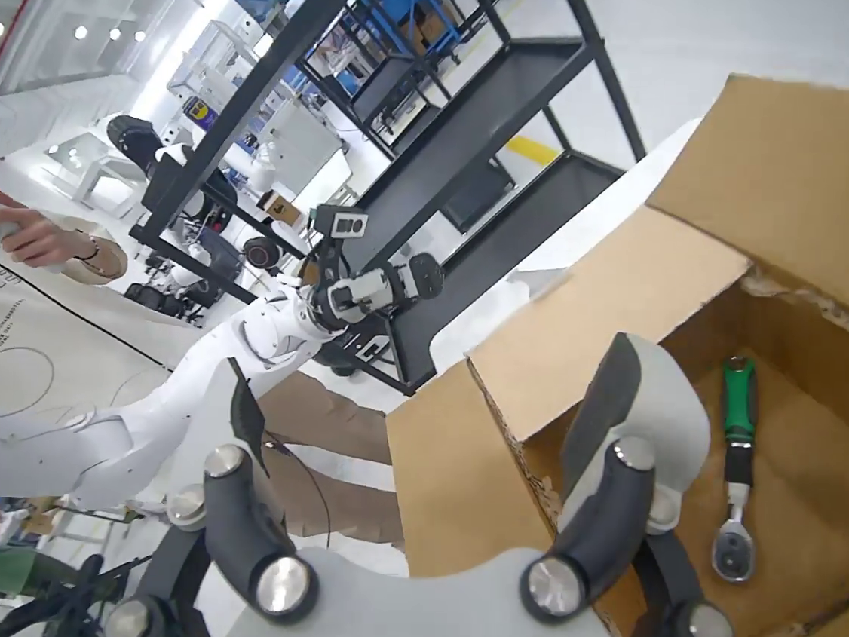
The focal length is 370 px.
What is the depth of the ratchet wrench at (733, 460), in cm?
31.5
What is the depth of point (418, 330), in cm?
106.0
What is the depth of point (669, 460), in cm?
7.5
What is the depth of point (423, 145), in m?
0.897
